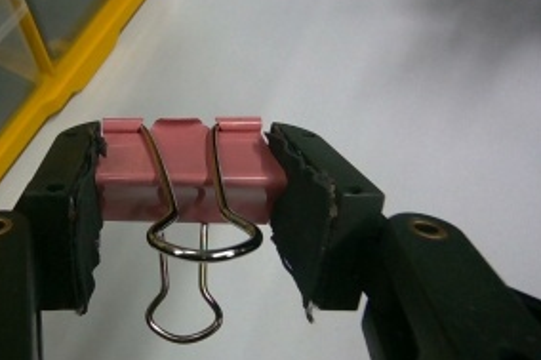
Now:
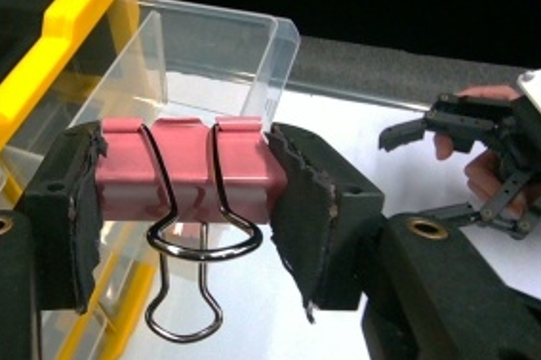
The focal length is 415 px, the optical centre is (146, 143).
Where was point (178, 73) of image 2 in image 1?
out of view
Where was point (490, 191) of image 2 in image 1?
out of view
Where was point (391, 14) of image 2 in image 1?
out of view
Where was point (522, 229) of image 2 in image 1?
out of view
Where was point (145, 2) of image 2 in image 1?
out of view
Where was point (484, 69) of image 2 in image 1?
out of view
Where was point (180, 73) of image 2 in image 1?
out of view
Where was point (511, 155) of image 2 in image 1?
out of view
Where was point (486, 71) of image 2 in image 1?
out of view
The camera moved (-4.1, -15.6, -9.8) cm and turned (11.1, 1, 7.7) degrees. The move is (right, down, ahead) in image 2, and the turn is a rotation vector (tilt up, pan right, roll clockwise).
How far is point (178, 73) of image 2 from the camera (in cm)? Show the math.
Match in image 1: out of view, so can't triangulate
Depth by eye ≈ 26.2 cm
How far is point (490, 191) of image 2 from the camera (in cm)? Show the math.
Match in image 1: out of view, so can't triangulate
Depth by eye ≈ 36.0 cm
